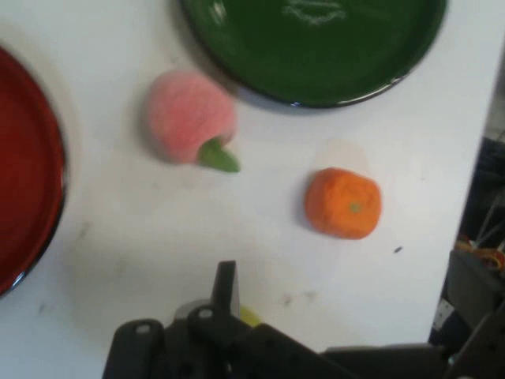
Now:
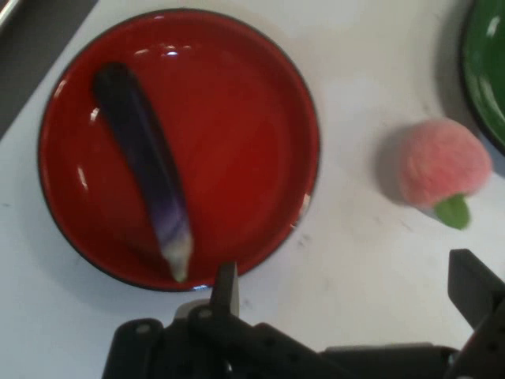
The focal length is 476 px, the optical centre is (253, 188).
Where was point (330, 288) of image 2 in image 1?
[123, 266]
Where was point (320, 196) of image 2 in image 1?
[90, 176]
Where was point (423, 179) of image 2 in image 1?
[166, 137]
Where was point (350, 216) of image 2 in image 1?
[126, 189]
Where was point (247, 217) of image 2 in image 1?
[15, 220]
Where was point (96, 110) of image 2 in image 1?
out of view
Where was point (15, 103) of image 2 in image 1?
out of view
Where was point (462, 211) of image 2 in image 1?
[223, 156]
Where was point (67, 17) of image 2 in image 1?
out of view
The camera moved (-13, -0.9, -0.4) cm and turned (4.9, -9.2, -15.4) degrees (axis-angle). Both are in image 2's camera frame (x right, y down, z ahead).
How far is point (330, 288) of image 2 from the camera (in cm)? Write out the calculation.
Same point in image 1: (123, 266)
Lens distortion: small
Without the rotation = (123, 266) rotated by (-4.9, 9.2, 15.4) degrees = (179, 278)
Disparity in x = 179 − 330 = -151 px
Pixels from centre = 179 − 253 = -74 px
Depth = (focal length × move right − pixels from centre × move ahead) ÷ disparity = (476 × (-13) − (-74) × (-0.4)) ÷ (-151) = (-6188 − 29.6) ÷ (-151) = -6217.6 ÷ (-151) = 41.2 cm
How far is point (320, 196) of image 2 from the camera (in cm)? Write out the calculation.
Same point in image 1: (90, 176)
Lens distortion: small
Without the rotation = (90, 176) rotated by (-4.9, 9.2, 15.4) degrees = (174, 185)
Disparity in x = 174 − 320 = -146 px
Pixels from centre = 174 − 253 = -79 px
Depth = (focal length × move right − pixels from centre × move ahead) ÷ disparity = (476 × (-13) − (-79) × (-0.4)) ÷ (-146) = (-6188 − 31.6) ÷ (-146) = -6219.6 ÷ (-146) = 42.6 cm
